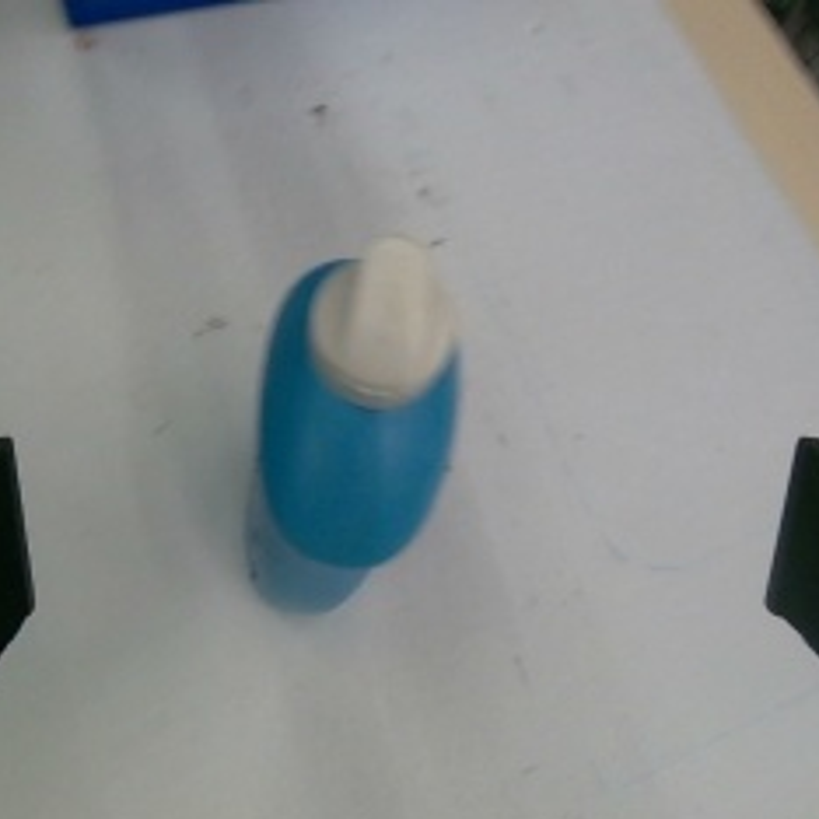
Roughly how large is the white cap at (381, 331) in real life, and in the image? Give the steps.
True size ≈ 3.2 cm
Edges: (323, 376), (439, 287)
Size in pixels = √((439 - 323)² + (376 - 287)²) = 146 px
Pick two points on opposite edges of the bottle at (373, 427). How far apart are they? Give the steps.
True size ≈ 5.0 cm
Edges: (259, 416), (454, 436)
Size in pixels = √((454 - 259)² + (436 - 416)²) = 196 px
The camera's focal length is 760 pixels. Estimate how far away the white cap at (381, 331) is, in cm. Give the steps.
Distance = focal length · true size / size in pixels = 760 · 3.2 / 146 = 16.7 cm
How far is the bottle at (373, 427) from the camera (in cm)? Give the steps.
Distance = focal length · true size / size in pixels = 760 · 5.0 / 196 = 19.4 cm
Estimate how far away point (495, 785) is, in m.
0.317
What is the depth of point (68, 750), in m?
0.303
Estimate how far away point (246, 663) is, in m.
0.323
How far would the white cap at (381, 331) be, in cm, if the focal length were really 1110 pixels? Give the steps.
Distance = focal length · true size / size in pixels = 1110 · 3.2 / 146 = 24.3 cm
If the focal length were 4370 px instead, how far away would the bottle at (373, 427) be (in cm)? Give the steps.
Distance = focal length · true size / size in pixels = 4370 · 5.0 / 196 = 111.5 cm
